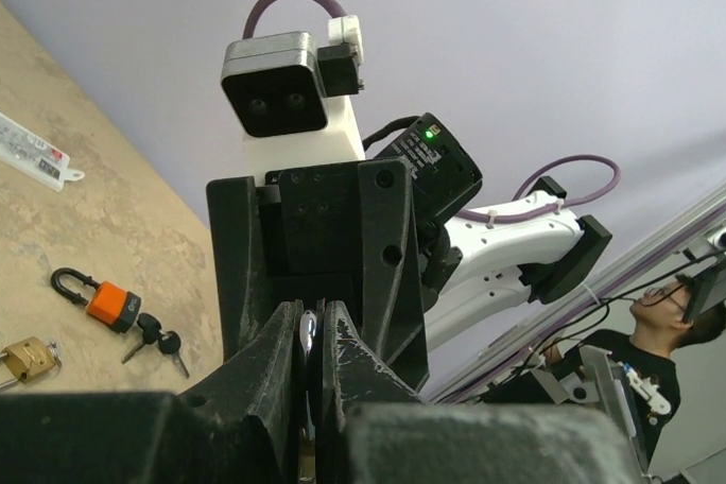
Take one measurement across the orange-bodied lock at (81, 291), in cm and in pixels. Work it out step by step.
Real size ≈ 8.6 cm
Edge pixels: (51, 276), (136, 318)
Size in pixels = √((136 - 51)² + (318 - 276)²) = 95 px
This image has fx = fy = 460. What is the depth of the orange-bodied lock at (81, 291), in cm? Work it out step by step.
Distance from the camera = focal length × real size / size in pixels = 460 × 8.6 / 95 = 41.6 cm
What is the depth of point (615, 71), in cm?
68.9
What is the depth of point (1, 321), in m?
0.357
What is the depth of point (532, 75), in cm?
70.1
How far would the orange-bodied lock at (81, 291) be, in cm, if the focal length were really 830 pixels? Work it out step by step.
Distance from the camera = focal length × real size / size in pixels = 830 × 8.6 / 95 = 75.1 cm
